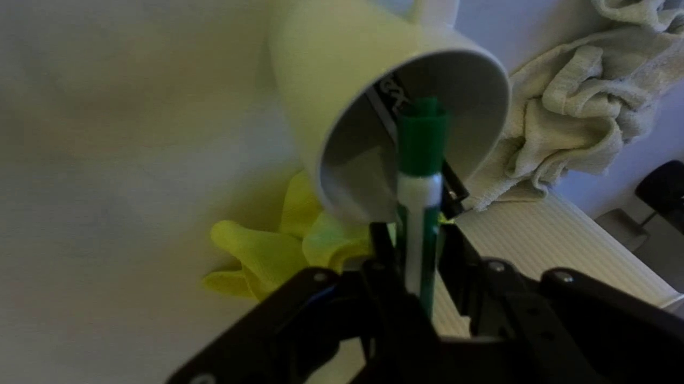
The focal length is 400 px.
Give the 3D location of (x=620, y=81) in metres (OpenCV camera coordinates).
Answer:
(0.218, -0.087, 0.308)

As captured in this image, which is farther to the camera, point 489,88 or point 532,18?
point 532,18

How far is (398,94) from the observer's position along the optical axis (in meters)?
0.180

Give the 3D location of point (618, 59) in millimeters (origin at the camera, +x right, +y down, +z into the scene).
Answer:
(207, -99, 296)

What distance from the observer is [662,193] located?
520mm

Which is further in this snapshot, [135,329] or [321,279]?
[135,329]

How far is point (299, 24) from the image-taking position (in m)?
0.169

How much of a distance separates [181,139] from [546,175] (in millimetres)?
320

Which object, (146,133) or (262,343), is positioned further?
(146,133)

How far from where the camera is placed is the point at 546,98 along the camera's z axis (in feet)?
0.998

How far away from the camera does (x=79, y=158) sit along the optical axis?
0.705 feet

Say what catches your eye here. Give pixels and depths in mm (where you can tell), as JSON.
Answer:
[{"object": "green cap", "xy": [421, 138], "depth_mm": 131}, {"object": "black marker", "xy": [453, 189]}]

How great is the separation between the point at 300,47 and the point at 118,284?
0.238 metres

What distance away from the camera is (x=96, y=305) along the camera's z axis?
301 millimetres

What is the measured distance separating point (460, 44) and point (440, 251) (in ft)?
0.271

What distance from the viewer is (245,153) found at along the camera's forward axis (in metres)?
0.253

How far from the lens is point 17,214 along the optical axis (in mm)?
225

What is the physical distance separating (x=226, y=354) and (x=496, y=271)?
8.4 centimetres
